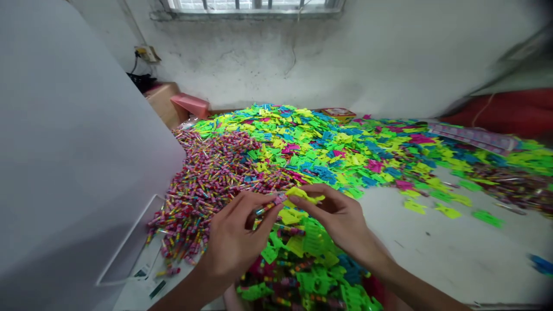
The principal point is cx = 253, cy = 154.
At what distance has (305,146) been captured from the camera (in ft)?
2.21

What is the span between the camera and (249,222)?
0.20m

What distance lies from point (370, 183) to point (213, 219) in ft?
2.25

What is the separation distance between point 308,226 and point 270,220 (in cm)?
13.4

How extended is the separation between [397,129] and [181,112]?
54.91 inches

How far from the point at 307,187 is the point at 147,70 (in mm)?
1205

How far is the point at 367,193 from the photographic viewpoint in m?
0.54

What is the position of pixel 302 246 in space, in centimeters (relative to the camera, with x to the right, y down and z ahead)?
(8.7, 21.9, 24.3)

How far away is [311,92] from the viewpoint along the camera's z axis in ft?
3.15

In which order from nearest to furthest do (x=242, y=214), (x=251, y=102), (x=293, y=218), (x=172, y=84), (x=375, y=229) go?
(x=242, y=214) → (x=293, y=218) → (x=375, y=229) → (x=172, y=84) → (x=251, y=102)

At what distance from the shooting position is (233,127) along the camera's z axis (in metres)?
0.68

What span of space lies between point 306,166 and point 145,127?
645 mm

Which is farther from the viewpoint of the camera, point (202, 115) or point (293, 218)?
point (202, 115)

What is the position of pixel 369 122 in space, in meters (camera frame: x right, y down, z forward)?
(0.937, -0.347, 1.095)

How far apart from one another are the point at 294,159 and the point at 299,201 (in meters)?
0.41

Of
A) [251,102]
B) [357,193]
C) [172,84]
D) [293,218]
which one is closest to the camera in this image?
[293,218]

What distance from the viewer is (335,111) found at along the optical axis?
1.02 m

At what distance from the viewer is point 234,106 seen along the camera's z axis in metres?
1.07

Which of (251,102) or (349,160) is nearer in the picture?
(349,160)

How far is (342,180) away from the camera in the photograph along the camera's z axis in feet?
1.78

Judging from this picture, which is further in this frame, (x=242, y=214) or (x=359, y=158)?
(x=359, y=158)

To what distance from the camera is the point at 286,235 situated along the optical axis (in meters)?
0.27

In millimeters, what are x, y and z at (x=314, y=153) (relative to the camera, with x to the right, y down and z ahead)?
(296, -7, 664)
